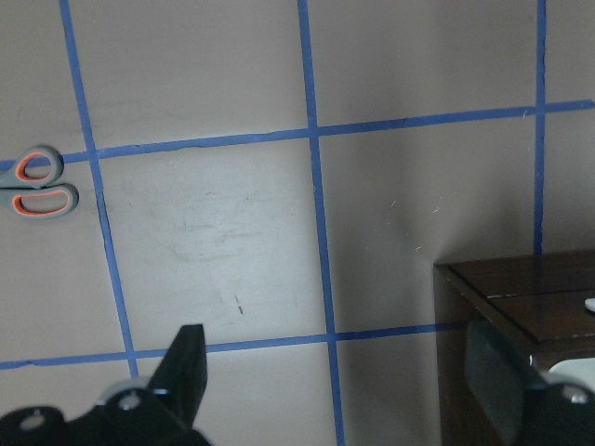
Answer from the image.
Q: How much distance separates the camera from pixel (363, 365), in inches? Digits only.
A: 19.6
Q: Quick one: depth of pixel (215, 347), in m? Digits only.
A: 0.497
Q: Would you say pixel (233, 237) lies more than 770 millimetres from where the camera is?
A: no
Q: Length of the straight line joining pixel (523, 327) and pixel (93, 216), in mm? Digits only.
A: 439
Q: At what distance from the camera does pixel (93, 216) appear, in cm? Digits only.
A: 47.7
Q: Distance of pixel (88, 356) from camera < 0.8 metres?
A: yes
